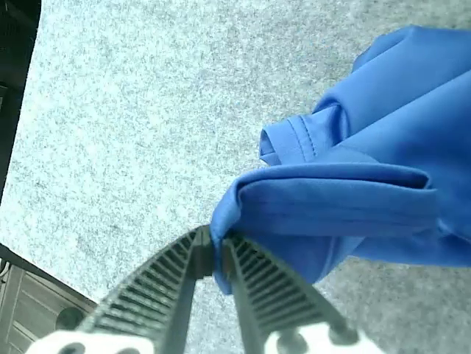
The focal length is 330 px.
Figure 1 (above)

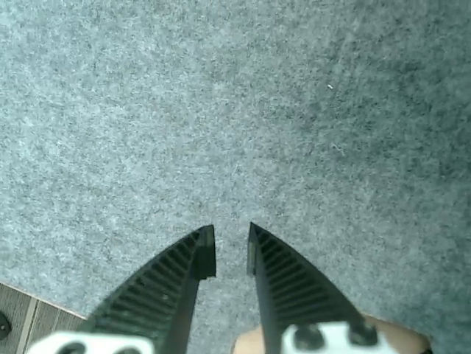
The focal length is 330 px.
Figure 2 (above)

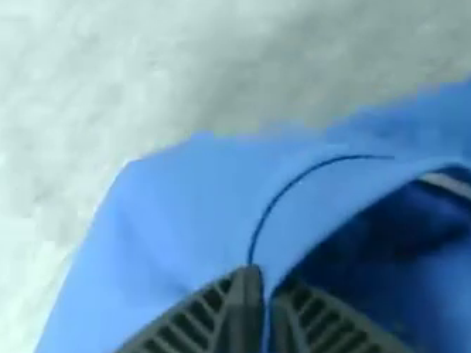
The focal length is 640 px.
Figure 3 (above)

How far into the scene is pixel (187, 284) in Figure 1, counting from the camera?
~0.106 meters.
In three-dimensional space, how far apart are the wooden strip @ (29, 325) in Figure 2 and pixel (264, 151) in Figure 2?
~1.247 meters.
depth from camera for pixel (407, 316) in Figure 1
~0.221 meters.
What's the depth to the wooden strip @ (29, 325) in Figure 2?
~1.107 meters.
